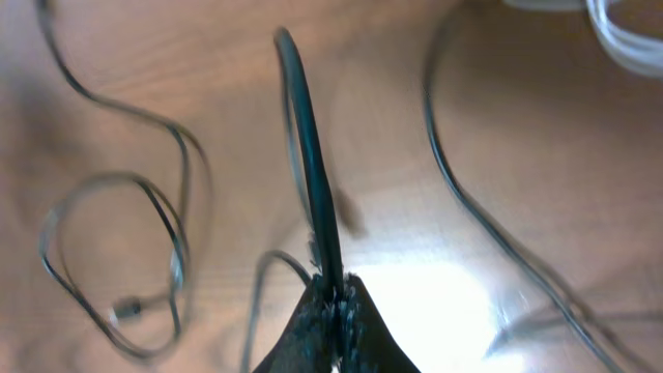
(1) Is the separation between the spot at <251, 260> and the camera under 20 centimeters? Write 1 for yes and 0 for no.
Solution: 0
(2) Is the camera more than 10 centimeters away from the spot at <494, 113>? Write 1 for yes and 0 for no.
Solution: 1
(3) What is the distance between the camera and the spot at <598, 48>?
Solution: 18.9 centimeters from the camera.
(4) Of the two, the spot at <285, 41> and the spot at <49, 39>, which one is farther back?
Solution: My answer is the spot at <49, 39>.
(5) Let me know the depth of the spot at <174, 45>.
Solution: 29.2 centimeters from the camera.
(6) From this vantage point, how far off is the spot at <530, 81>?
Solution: It's 20.2 centimeters away.
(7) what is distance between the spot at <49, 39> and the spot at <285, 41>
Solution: Estimated: 27.9 centimeters.
